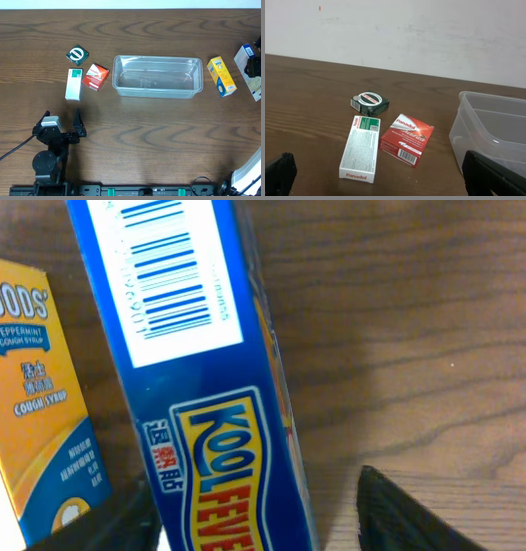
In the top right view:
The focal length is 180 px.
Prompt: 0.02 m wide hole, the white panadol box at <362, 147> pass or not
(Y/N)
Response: N

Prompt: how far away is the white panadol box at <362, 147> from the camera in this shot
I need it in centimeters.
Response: around 27.9 cm

